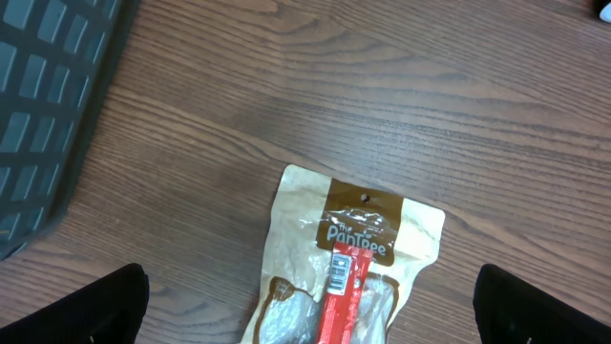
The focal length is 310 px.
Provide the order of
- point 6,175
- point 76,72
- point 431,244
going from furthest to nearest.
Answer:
1. point 431,244
2. point 76,72
3. point 6,175

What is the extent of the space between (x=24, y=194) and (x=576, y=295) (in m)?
0.471

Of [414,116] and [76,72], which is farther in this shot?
[414,116]

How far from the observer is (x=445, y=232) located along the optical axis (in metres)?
0.290

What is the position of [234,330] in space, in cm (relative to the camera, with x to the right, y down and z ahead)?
(-6.9, 14.9, 29.3)

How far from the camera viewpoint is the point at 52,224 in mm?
273

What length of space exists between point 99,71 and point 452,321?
38.3cm

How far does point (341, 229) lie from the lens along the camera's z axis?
0.873 feet

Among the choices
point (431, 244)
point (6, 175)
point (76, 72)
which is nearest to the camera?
point (6, 175)

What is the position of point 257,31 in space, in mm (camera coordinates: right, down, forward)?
(-46, -130, 284)

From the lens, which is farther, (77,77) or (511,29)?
(511,29)

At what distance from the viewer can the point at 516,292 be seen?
0.076 m

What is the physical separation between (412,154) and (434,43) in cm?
10.4

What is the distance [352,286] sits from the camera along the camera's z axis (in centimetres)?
25.8

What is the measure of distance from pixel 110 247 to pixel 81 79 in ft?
0.502

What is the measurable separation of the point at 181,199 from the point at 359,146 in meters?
0.172

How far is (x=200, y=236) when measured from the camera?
29.0 centimetres

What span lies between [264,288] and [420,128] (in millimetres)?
204

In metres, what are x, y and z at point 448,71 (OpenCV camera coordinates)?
(0.131, -0.094, 0.285)

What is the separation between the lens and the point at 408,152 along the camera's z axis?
287 millimetres

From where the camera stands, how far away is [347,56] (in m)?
0.285

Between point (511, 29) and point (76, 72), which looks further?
point (511, 29)

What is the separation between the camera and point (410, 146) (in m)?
0.287
